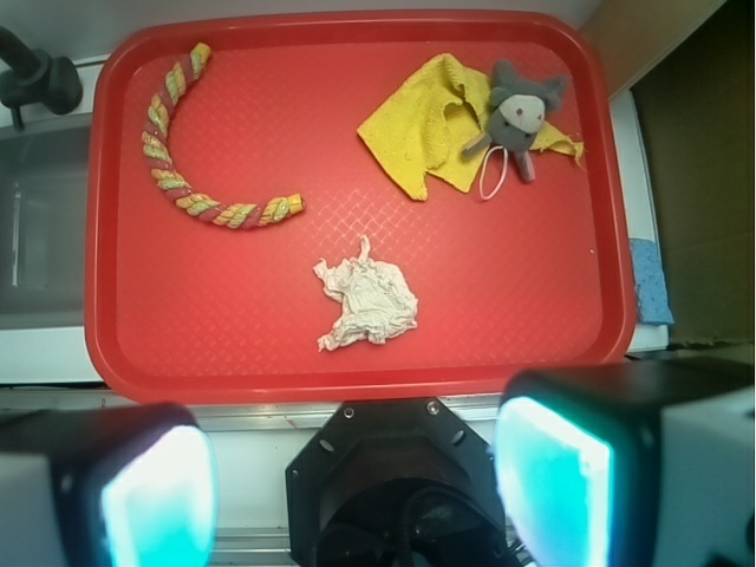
Does the yellow cloth measure wider than 0.05 m across? True or false?
=> true
If I'm looking through this camera, how far away is the gray animal?
=> About 0.271 m from the camera.
the depth at the red tray?
=> Its depth is about 0.291 m.
